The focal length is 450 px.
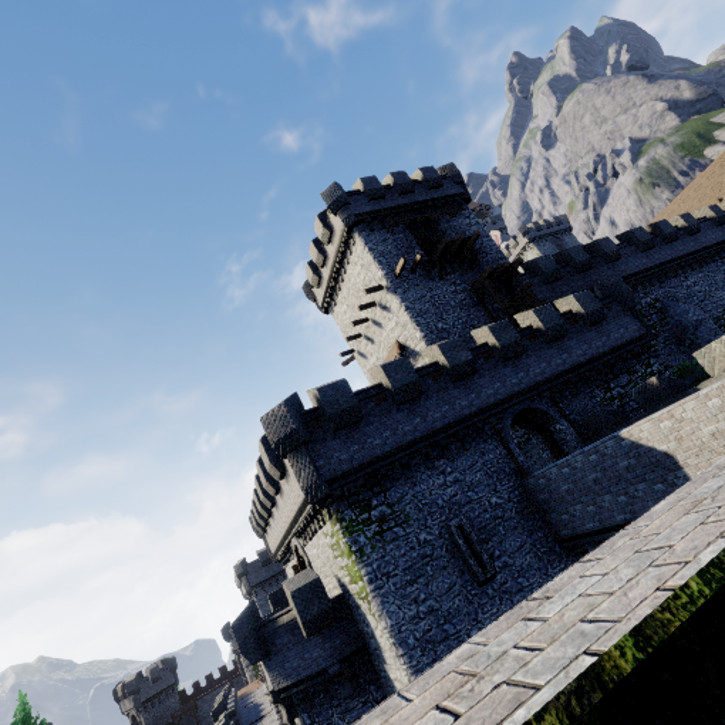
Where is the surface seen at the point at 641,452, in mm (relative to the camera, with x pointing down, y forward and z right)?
(2707, 13615, 8341)

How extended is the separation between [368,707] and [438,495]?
28.6 feet

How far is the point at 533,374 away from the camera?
2152 centimetres

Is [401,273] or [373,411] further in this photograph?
[401,273]

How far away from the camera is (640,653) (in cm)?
127

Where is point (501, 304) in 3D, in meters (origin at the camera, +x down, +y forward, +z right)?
(-3.55, 28.29, 8.54)

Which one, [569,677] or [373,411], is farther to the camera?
[373,411]

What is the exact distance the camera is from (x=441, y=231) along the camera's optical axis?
108 ft

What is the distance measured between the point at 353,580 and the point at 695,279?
1315 inches

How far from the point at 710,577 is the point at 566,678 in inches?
24.1

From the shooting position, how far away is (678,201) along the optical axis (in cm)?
6052

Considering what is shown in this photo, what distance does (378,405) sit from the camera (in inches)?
738

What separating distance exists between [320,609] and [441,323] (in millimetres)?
17389

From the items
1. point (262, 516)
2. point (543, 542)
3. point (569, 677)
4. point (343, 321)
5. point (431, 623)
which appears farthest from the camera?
point (343, 321)

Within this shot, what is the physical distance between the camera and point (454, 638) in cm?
1555

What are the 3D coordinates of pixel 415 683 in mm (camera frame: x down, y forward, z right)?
(1329, 1858, 219)

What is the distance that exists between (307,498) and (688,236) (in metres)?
36.2

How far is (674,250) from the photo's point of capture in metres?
34.1

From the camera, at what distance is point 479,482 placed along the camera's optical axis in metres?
18.7

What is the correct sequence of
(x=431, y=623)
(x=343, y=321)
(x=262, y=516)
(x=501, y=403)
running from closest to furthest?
(x=431, y=623)
(x=501, y=403)
(x=262, y=516)
(x=343, y=321)

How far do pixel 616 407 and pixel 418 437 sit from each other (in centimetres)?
1096

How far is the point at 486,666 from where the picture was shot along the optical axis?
5.37 ft

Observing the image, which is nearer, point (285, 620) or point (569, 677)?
point (569, 677)
